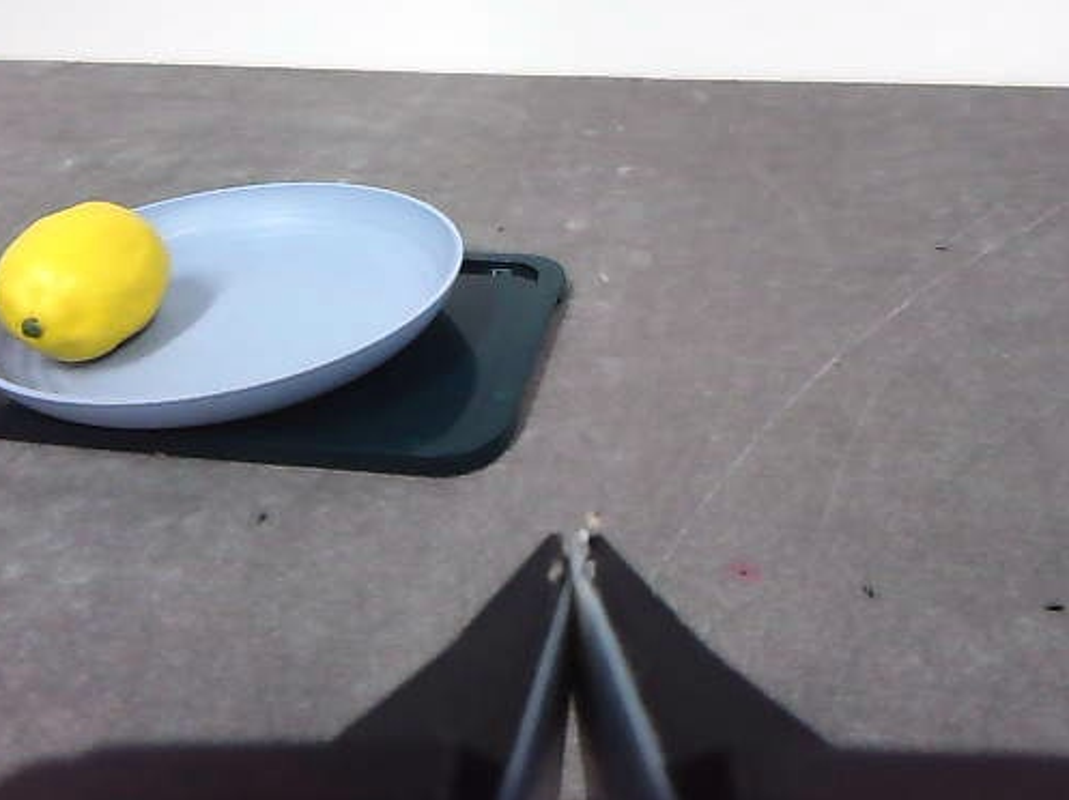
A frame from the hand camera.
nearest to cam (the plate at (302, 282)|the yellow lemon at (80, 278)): The yellow lemon
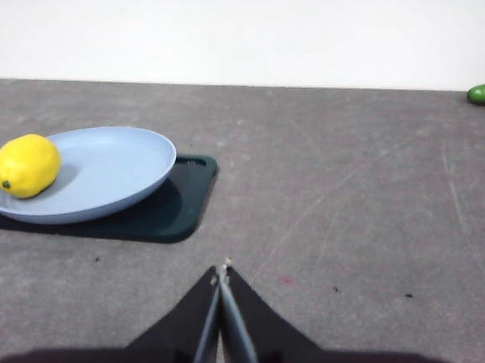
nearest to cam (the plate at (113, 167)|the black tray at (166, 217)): The black tray
